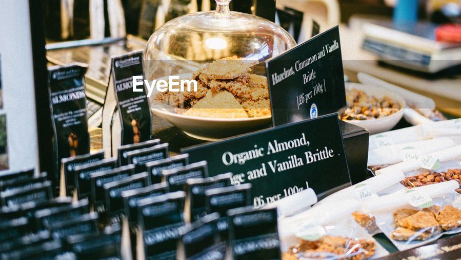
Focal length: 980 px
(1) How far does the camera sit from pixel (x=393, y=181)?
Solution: about 1.74 meters
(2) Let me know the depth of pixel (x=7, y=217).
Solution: about 1.40 meters
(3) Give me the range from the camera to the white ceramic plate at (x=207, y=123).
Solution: about 1.77 meters
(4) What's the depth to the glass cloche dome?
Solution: about 1.86 meters
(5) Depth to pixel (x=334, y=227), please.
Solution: about 1.61 meters
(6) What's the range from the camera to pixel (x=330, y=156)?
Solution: about 1.72 meters
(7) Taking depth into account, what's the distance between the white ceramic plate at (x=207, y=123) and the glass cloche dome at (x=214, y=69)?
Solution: about 0.13 meters
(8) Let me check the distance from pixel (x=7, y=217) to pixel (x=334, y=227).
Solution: about 0.54 meters
